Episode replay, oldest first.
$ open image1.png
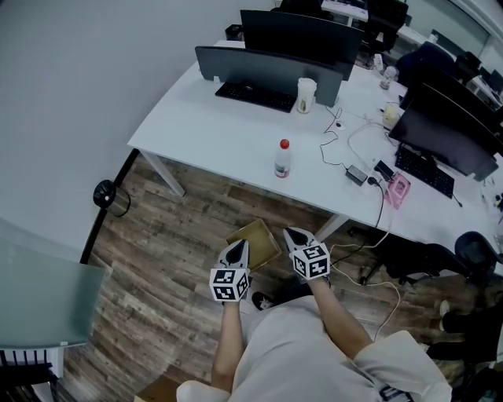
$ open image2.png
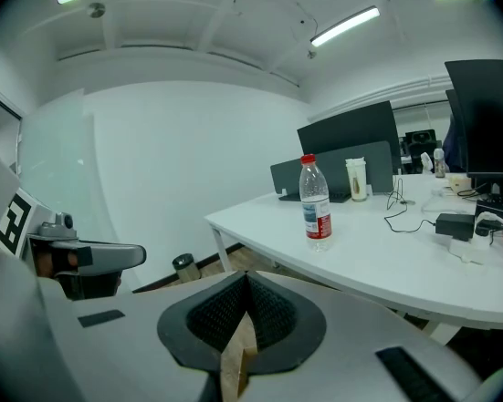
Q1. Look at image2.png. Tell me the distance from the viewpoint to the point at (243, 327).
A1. 76 cm

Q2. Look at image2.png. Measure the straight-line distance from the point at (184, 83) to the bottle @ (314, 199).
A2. 219 cm

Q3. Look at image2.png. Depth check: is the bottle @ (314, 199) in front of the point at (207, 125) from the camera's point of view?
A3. Yes

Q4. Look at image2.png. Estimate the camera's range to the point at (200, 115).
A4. 156 cm

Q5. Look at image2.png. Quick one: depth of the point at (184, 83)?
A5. 142 cm

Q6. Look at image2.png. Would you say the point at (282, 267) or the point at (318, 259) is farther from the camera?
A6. The point at (282, 267)

